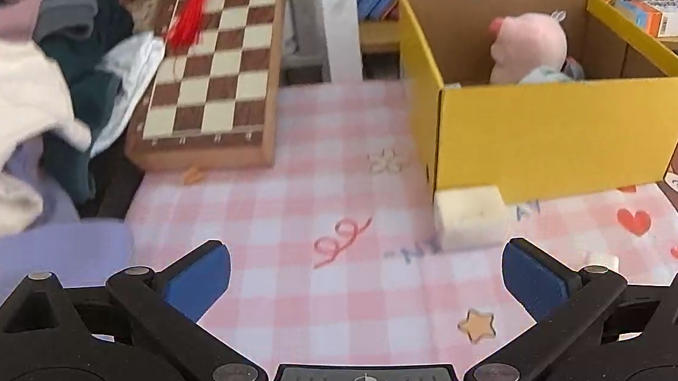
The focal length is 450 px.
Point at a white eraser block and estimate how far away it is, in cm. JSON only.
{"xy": [471, 218], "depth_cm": 31.7}
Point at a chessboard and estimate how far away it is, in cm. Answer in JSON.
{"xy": [209, 105], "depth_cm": 40.2}
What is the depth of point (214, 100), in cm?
40.4
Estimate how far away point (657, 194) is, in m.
0.355
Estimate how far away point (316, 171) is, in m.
0.411
